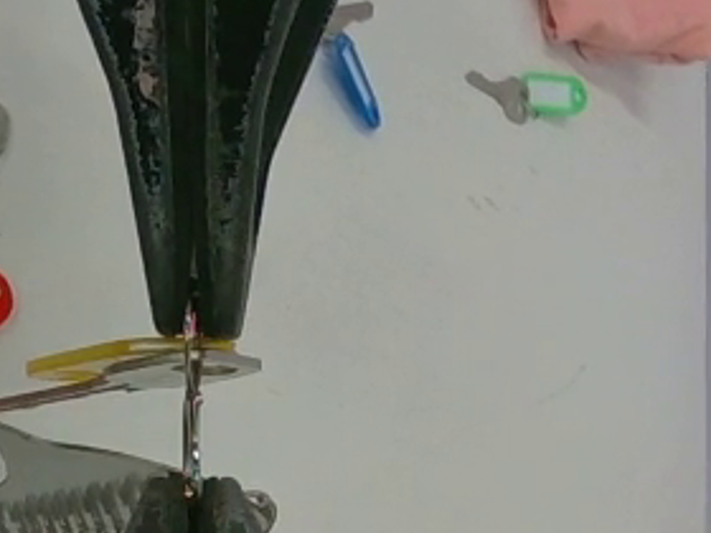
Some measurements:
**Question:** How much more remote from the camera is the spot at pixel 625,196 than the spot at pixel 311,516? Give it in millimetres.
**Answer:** Approximately 259 mm.

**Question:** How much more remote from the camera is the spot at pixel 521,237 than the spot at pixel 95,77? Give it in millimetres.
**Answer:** Approximately 191 mm.

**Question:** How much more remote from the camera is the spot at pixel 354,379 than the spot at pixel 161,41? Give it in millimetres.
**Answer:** Approximately 326 mm.

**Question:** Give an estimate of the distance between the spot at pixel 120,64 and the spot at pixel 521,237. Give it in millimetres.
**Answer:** Approximately 464 mm.

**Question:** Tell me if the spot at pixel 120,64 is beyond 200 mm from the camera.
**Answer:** No.

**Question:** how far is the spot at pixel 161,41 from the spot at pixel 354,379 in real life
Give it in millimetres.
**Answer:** Approximately 335 mm.

